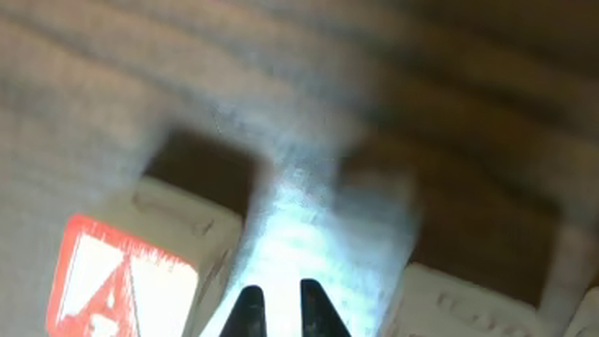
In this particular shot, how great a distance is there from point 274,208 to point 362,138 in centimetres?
2.7

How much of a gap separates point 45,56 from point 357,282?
3.75 inches

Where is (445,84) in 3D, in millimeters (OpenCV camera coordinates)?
(31, -18, 113)

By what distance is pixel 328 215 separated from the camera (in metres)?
0.125

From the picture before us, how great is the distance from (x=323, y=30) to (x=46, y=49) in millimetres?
70

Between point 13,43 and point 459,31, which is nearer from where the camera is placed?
point 459,31

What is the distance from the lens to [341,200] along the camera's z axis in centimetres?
12.3

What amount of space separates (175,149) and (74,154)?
2.9cm

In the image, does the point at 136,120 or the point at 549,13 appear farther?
the point at 136,120

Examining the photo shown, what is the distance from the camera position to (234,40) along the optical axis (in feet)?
0.391

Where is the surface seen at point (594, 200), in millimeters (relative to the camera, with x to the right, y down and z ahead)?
(61, 6, 113)

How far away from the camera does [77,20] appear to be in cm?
12.5

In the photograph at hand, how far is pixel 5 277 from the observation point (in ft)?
0.485

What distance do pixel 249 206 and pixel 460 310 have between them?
5.1 cm

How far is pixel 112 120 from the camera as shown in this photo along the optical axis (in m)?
0.130

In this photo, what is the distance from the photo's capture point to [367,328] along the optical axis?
0.425ft

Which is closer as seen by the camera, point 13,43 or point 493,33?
point 493,33

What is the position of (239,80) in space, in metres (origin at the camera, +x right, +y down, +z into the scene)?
(-0.014, -0.020, 0.121)

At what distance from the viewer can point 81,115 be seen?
131 mm

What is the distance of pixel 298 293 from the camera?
131 mm

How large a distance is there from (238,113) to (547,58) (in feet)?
0.218
